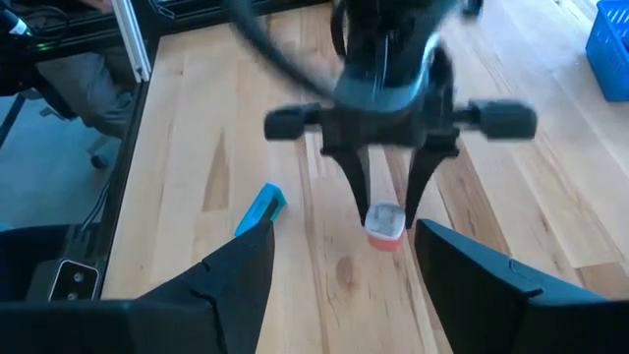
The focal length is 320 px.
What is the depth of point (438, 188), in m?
0.333
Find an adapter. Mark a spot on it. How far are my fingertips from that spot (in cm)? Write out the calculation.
Where the fingertips would meet: pixel (352, 231), depth ~ 10.9 cm
Adapter: pixel (383, 225), depth ~ 25.0 cm
Forward = object depth - fingertip depth = 25.0 - 10.9 = 14.1 cm
Right of the fingertips ~ 3.8 cm
Down from the fingertips ~ 1.9 cm
Straight-line distance = sqrt(forward**2 + right**2 + down**2) = sqrt(14.1**2 + 3.8**2 + 1.9**2) = 14.7 cm
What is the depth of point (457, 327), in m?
0.080
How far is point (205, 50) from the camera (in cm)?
50.8
